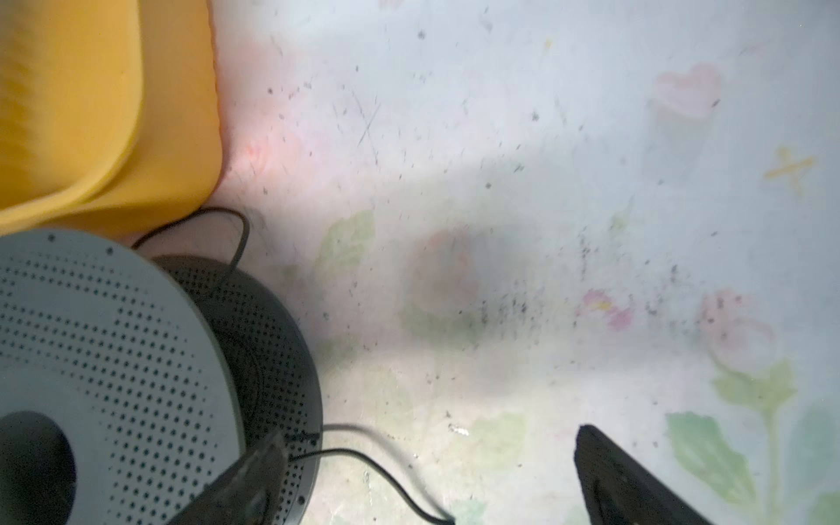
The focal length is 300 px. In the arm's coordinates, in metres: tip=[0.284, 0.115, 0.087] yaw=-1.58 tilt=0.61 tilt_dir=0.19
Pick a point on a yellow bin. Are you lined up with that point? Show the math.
Yellow bin: pixel (124, 176)
Where the gripper would land if lowered vertically: (442, 387)
Offset right in the picture: about -0.141 m
Offset up in the picture: about 0.099 m
Picture right, in the arm's axes = (cos(yaw), sin(yaw)) = (cos(-1.58), sin(-1.58)) = (-0.009, -1.000)
Picture up, in the arm's axes = (-sin(yaw), cos(yaw)) = (1.000, -0.009)
Move = offset right * picture right + offset up * picture up = -0.141 * (-0.009, -1.000) + 0.099 * (1.000, -0.009) = (0.100, 0.140) m
Target = tip + move = (0.284, 0.115) + (0.100, 0.140) = (0.384, 0.255) m
Length of the move = sqrt(0.100^2 + 0.140^2) = 0.172 m
Lined up (within 0.02 m)? 0.172 >= 0.02, so no
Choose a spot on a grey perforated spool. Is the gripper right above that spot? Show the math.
Grey perforated spool: pixel (260, 340)
Where the gripper would land if lowered vertically: (442, 387)
Offset right in the picture: about -0.110 m
Offset up in the picture: about 0.025 m
Picture right, in the arm's axes = (cos(yaw), sin(yaw)) = (cos(-1.58), sin(-1.58)) = (-0.009, -1.000)
Picture up, in the arm's axes = (-sin(yaw), cos(yaw)) = (1.000, -0.009)
Move = offset right * picture right + offset up * picture up = -0.110 * (-0.009, -1.000) + 0.025 * (1.000, -0.009) = (0.026, 0.110) m
Target = tip + move = (0.284, 0.115) + (0.026, 0.110) = (0.310, 0.225) m
Length of the move = sqrt(0.026^2 + 0.110^2) = 0.113 m
Lined up (within 0.02 m)? 0.113 >= 0.02, so no
